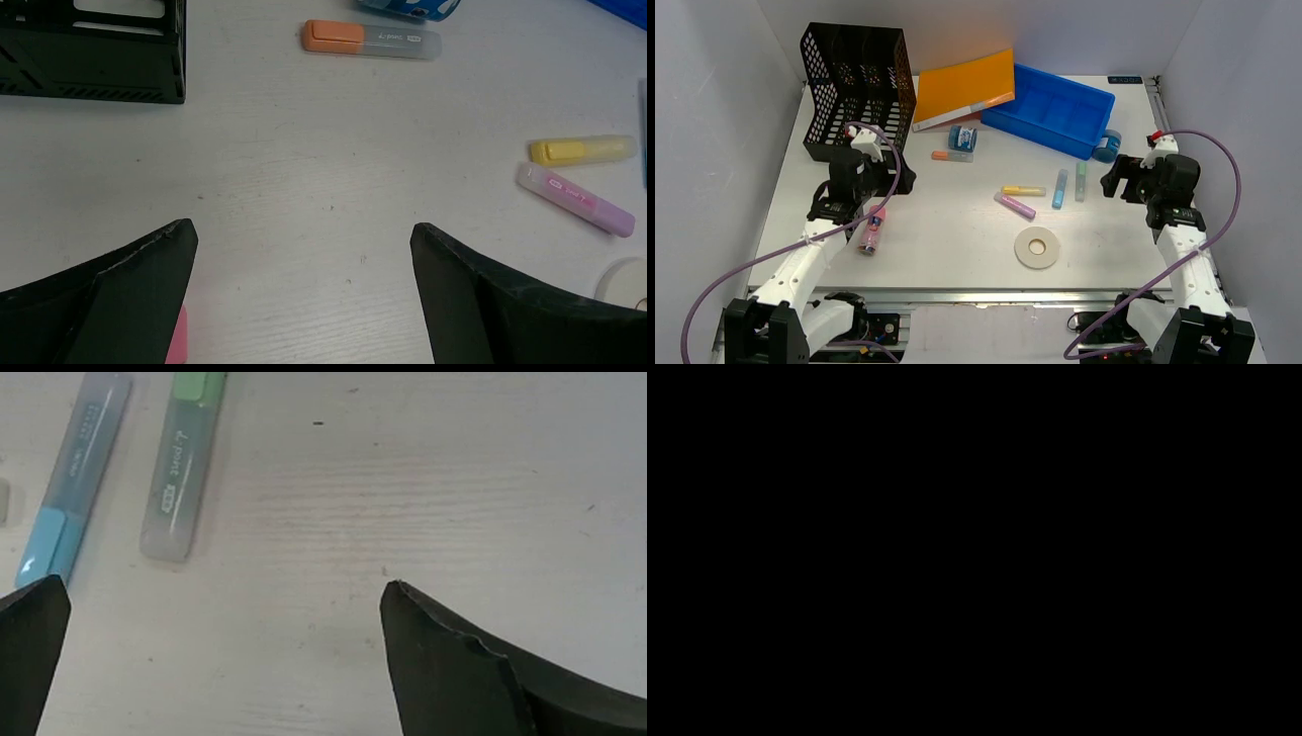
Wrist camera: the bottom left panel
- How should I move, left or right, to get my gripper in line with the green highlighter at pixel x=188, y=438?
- Left.
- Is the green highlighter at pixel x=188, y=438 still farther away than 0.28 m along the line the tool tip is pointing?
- No.
